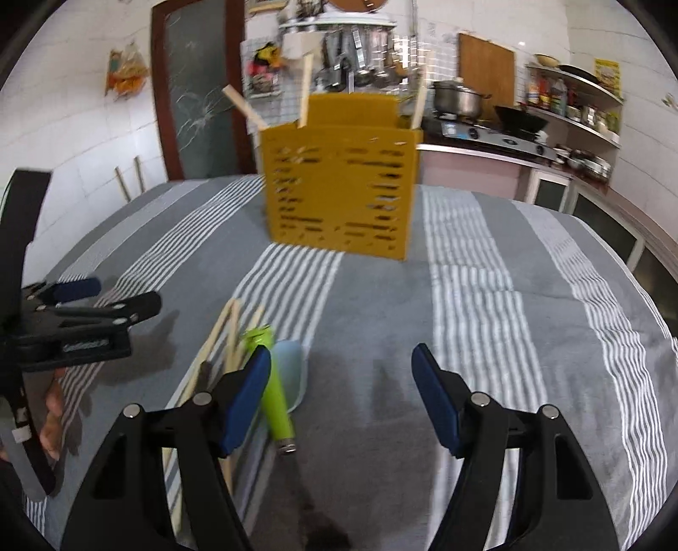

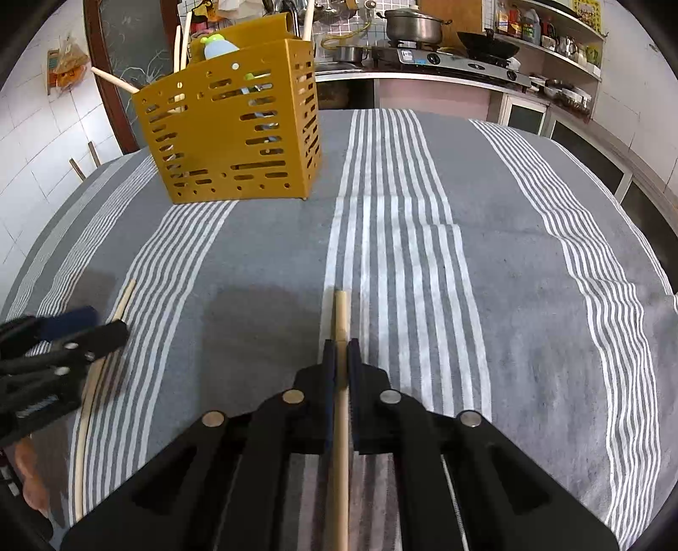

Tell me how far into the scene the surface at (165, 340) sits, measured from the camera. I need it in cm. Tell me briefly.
Roughly 13.1 centimeters.
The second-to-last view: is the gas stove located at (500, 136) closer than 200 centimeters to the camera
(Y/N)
Y.
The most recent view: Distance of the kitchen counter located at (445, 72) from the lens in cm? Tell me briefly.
Estimated at 70.3 centimeters.
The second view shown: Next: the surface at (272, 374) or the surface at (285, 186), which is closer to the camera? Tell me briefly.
Going with the surface at (272, 374).
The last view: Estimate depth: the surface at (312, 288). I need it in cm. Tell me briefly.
It's roughly 14.7 centimeters from the lens.
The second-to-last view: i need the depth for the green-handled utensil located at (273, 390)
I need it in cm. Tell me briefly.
I'd estimate 12.8 centimeters.
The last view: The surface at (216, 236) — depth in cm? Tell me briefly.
Its depth is about 18.3 centimeters.
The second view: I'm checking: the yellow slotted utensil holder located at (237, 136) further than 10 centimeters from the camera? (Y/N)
Y.
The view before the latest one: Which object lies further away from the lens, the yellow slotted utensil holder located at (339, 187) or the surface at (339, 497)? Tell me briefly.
Looks like the yellow slotted utensil holder located at (339, 187).
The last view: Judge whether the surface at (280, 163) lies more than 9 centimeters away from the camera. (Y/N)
Y.
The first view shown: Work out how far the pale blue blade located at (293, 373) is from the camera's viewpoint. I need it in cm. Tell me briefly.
I'd estimate 16.0 centimeters.
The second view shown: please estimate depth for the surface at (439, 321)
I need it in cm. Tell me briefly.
Maybe 13.0 centimeters.
